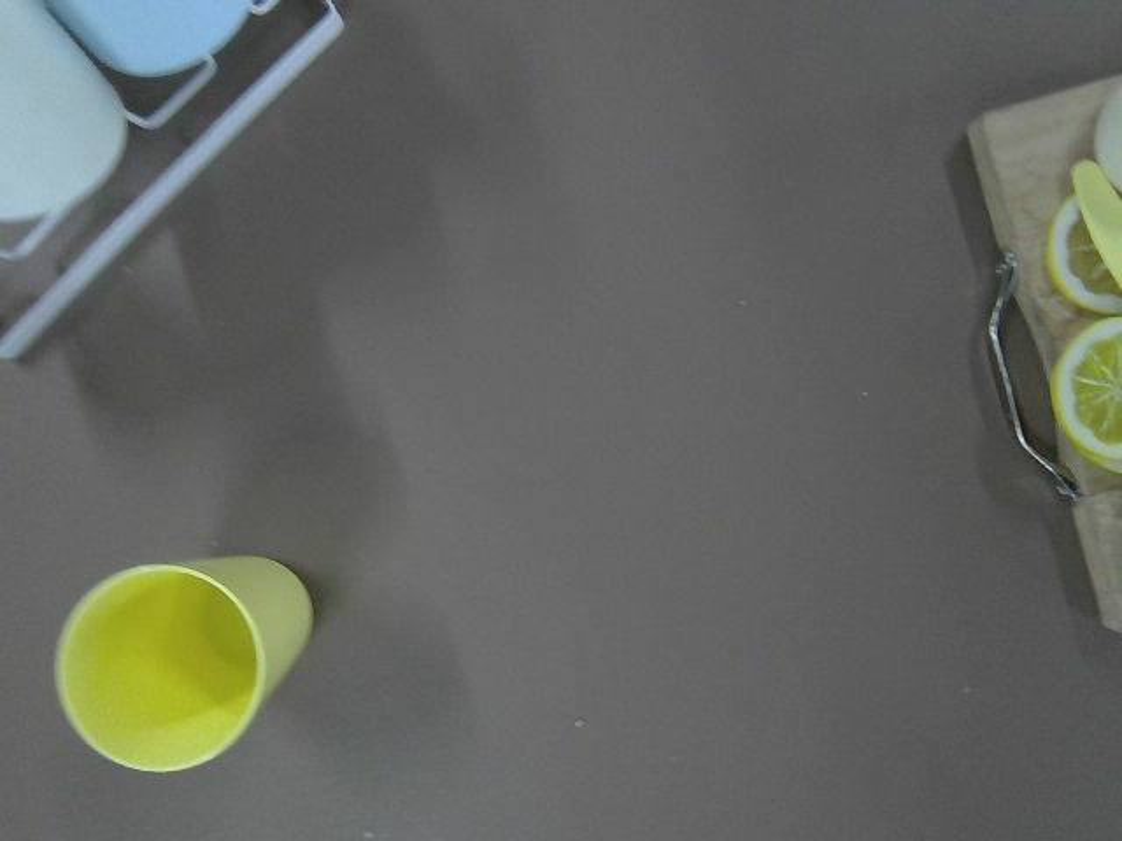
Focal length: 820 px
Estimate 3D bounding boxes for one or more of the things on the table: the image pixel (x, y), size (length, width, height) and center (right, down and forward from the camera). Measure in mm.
yellow cup: [160, 666], [75, 73, 83], [-146, 93, 340] mm

